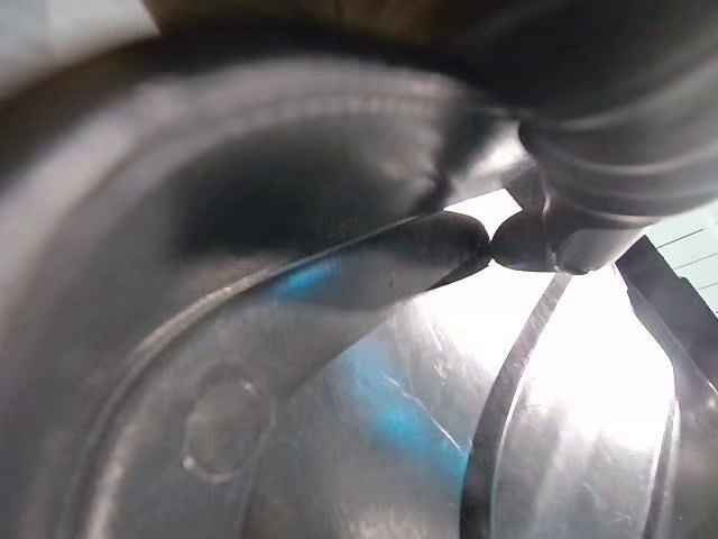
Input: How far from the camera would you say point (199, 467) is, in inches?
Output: 2.6 in
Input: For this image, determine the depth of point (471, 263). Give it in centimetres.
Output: 9.2 cm
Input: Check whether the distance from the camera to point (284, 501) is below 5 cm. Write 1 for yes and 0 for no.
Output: 0
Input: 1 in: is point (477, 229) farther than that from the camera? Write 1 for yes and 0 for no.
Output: 1
